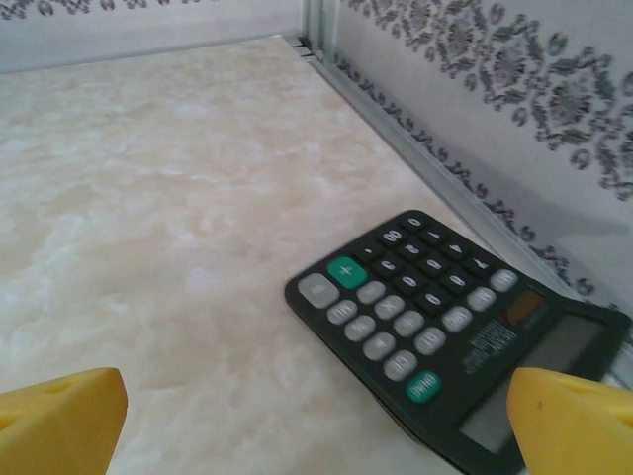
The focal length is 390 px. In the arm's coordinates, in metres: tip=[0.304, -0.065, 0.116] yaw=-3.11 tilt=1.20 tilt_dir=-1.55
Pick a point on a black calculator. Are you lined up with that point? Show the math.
Black calculator: at (445, 317)
Spot straight below the gripper: below the picture
Gap right in the picture: about 0.069 m
Gap up in the picture: about 0.070 m
Picture right, in the arm's axes = (cos(yaw), sin(yaw)) = (cos(-3.11), sin(-3.11)) = (-1.000, -0.032)
Picture up, in the arm's axes = (-sin(yaw), cos(yaw)) = (0.032, -1.000)
Move = gap right * picture right + gap up * picture up = 0.069 * (-1.000, -0.032) + 0.070 * (0.032, -1.000) = (-0.067, -0.072) m
New position = tip + move = (0.304, -0.065) + (-0.067, -0.072) = (0.237, -0.137) m
Distance to move = sqrt((-0.067)^2 + (-0.072)^2) = 0.098 m
Lined up (within 0.02 m)? 0.098 >= 0.02, so no
